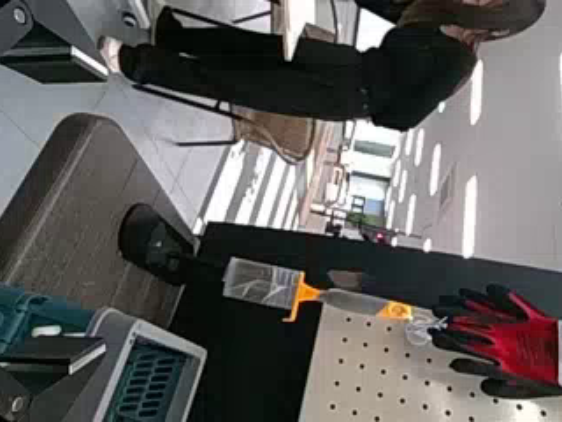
- farther item, point column 181, row 400 vs point column 367, row 343: point column 367, row 343
- farther item, point column 209, row 301 vs point column 410, row 340: point column 209, row 301
- farther item, point column 383, row 285 vs point column 387, row 162: point column 387, row 162
- point column 236, row 340 camera depth: 604 millimeters
- 3D distance between point column 236, row 340 and point column 387, row 162: 6650 millimeters
